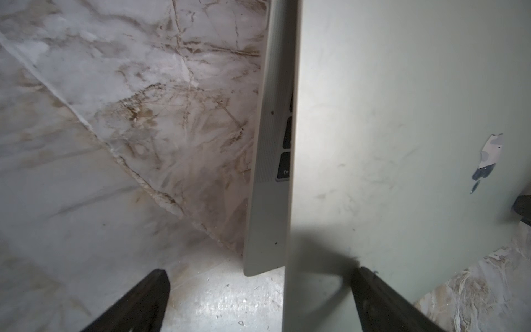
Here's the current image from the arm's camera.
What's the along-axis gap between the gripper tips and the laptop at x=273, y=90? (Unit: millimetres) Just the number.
24
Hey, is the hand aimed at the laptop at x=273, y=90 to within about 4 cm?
No.
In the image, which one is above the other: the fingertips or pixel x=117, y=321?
The fingertips.
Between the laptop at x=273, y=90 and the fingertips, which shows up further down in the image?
The fingertips.
